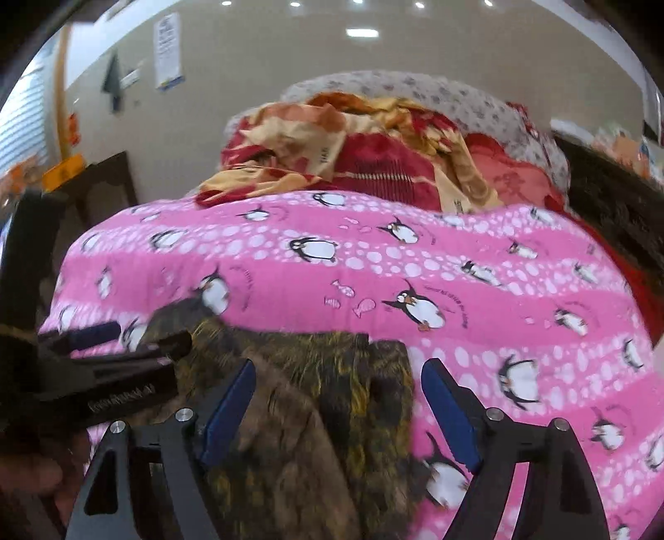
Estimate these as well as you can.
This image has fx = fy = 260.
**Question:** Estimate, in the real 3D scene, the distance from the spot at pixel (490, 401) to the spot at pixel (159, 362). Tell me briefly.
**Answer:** About 23.5 cm apart.

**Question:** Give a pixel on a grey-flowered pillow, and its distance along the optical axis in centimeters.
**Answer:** (436, 92), 58.0 cm

